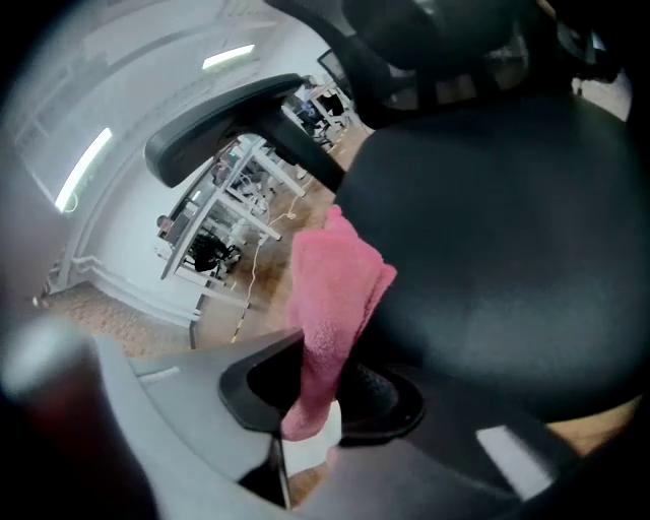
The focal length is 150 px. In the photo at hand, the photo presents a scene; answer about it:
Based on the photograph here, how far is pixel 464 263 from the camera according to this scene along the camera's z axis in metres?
0.080

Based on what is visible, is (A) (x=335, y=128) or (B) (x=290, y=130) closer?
(B) (x=290, y=130)

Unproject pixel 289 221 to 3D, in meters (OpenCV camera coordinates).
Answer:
(-0.363, -0.373, 1.553)

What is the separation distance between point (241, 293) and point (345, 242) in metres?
1.762

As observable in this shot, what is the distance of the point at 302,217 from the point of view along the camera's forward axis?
1438 millimetres

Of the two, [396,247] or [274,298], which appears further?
[274,298]

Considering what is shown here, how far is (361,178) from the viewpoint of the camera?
19.0 cm

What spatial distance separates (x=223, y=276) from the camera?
2.127 m

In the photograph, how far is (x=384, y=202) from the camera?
14.8 cm

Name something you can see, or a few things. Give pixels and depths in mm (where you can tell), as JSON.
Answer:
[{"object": "pink cloth", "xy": [330, 289], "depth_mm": 88}, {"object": "black chair seat", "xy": [508, 253]}]

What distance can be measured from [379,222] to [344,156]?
1818mm

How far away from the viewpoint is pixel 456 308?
2.90 inches

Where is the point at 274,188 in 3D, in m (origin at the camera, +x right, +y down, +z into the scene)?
(-0.894, -1.238, 2.530)

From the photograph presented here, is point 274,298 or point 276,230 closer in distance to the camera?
point 274,298

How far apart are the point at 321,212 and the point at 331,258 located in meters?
1.247

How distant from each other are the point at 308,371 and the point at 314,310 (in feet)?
0.147

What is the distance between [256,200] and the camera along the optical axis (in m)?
2.333

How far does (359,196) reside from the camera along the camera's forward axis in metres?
0.174
